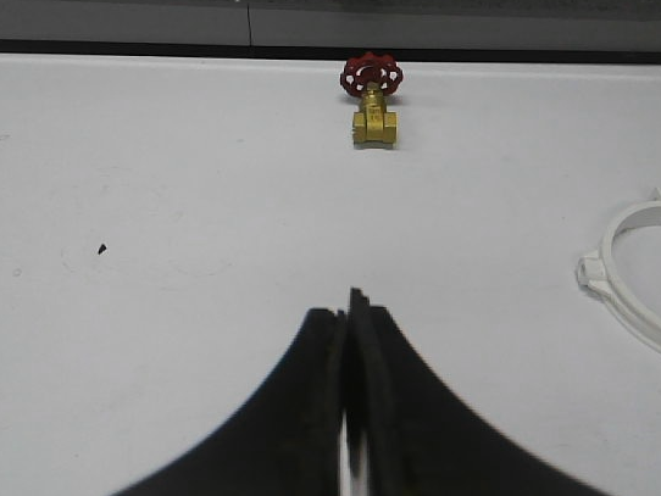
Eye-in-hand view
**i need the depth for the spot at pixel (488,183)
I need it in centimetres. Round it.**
45 centimetres

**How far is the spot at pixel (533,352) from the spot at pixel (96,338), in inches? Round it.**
10 inches

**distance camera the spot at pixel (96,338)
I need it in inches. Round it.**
14 inches

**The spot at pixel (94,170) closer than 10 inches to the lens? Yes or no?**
no

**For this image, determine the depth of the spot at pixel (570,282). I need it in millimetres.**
395 millimetres

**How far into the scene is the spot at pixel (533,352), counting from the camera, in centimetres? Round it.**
36 centimetres

